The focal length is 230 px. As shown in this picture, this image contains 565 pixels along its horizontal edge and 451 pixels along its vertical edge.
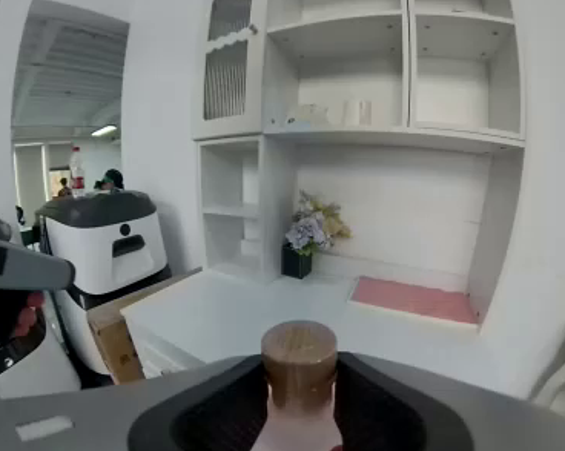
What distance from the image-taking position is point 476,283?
21.92 inches

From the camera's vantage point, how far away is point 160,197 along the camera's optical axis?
1315mm

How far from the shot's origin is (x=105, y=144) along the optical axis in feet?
14.753

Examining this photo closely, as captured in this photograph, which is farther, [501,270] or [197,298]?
[197,298]

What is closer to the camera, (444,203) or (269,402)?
(269,402)

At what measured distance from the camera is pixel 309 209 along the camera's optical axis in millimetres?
717

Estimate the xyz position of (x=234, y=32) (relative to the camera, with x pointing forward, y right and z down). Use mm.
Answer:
(624, -164, -607)

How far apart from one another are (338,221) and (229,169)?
1.601 feet

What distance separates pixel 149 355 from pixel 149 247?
59.0 centimetres

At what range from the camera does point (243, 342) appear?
50.5 centimetres

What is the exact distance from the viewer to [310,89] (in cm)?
79.5

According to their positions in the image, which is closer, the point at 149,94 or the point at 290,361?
the point at 290,361

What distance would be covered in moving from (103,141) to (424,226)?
6140 millimetres

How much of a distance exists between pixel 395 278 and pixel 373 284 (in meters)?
0.092

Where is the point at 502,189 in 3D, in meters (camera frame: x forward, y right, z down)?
(0.460, 0.581, -0.109)

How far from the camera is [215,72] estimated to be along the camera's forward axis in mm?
692

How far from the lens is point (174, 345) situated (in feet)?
1.623
